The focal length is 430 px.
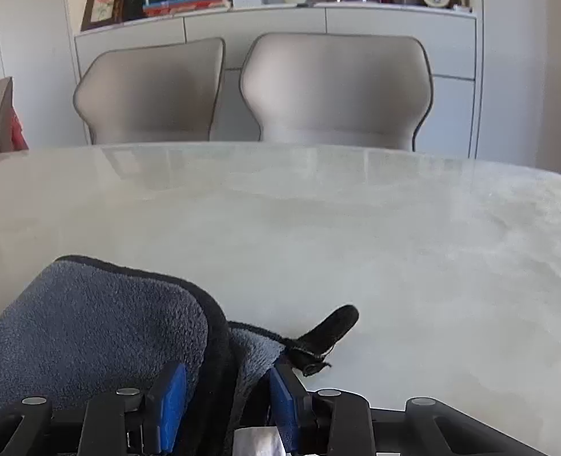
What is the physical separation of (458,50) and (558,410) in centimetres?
112.5

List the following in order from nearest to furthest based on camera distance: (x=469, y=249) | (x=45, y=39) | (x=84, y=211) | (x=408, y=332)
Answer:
(x=408, y=332)
(x=469, y=249)
(x=84, y=211)
(x=45, y=39)

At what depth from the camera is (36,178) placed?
466mm

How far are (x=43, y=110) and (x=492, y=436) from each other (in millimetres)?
1707

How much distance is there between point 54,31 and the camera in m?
1.25

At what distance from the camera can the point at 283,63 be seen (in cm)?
100.5

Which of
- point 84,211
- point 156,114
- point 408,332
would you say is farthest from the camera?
point 156,114

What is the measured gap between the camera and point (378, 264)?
0.27m

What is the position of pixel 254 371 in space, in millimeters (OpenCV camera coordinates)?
(-9, 50, 145)

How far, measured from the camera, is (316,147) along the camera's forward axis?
495 millimetres

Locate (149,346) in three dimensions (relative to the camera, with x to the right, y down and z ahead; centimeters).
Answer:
(-5.0, 4.6, 15.6)

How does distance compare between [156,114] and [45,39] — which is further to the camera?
[45,39]

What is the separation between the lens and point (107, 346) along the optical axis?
15.6 centimetres

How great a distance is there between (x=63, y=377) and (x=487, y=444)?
0.478ft

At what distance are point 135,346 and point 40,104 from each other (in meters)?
1.59

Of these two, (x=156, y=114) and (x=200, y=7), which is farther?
(x=200, y=7)

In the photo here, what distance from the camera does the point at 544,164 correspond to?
1.11m

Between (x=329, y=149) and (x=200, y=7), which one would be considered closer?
(x=329, y=149)

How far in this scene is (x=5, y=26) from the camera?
1264 mm

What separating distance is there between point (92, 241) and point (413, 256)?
23.6 cm

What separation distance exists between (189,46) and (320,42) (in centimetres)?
34.4

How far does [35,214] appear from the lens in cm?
36.9

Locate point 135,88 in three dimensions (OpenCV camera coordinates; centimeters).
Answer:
(-38.5, -39.1, 108.0)
